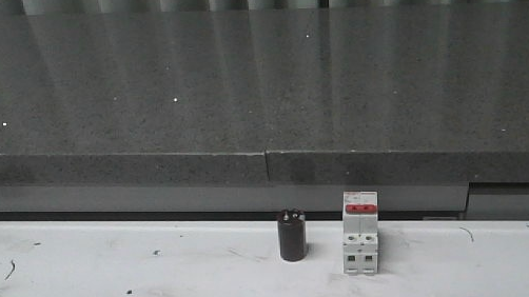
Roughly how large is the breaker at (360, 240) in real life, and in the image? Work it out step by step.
Real size ≈ 8.4 cm
Edge pixels: (360, 192), (360, 273)
Size in the image = 273 - 192 = 81 px
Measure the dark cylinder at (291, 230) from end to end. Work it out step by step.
Real size ≈ 5.6 cm
Edge pixels: (290, 210), (293, 260)
Size in the image = sqrt((293 - 290)^2 + (260 - 210)^2) = 50 px
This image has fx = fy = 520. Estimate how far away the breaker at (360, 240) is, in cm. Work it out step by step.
Distance from the camera = focal length * real size / size in the image = 520 * 8.4 / 81 = 53.9 cm
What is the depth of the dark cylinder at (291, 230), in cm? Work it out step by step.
Distance from the camera = focal length * real size / size in the image = 520 * 5.6 / 50 = 58.2 cm
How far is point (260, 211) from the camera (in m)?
0.62
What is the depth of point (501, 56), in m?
0.78
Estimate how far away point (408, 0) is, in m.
1.15
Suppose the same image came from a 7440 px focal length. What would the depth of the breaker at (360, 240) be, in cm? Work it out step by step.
Distance from the camera = focal length * real size / size in the image = 7440 * 8.4 / 81 = 771.6 cm
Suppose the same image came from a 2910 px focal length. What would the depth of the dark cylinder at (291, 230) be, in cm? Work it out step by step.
Distance from the camera = focal length * real size / size in the image = 2910 * 5.6 / 50 = 325.9 cm
